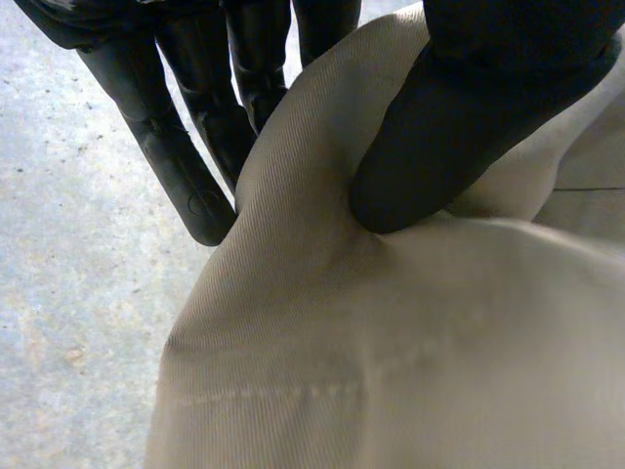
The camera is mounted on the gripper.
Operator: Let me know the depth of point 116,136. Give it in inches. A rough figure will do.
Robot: 29 in
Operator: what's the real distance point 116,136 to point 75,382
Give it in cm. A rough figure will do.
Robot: 45 cm
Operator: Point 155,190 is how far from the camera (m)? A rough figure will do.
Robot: 0.75 m
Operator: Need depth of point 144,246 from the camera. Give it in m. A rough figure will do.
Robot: 0.73 m
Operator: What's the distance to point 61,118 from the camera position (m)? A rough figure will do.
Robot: 0.71 m
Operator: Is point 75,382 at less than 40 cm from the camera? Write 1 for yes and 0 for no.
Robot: 0
